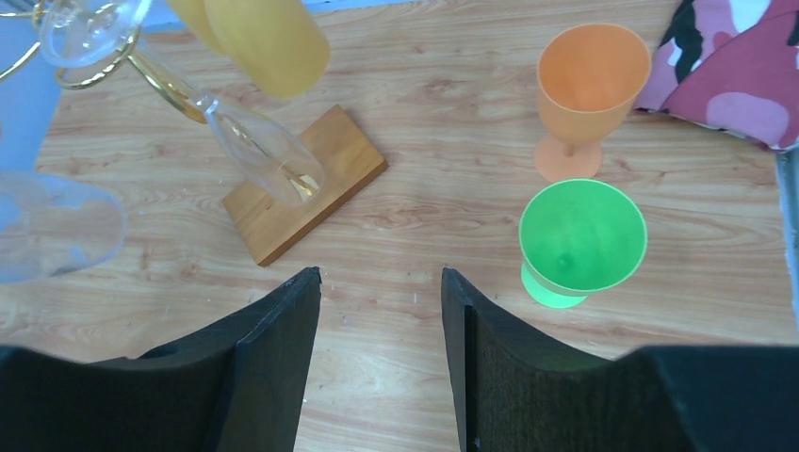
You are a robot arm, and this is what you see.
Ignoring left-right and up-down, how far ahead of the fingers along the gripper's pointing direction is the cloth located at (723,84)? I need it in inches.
about 11.1 inches

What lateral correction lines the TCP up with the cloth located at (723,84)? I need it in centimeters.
right: 32.9 centimeters

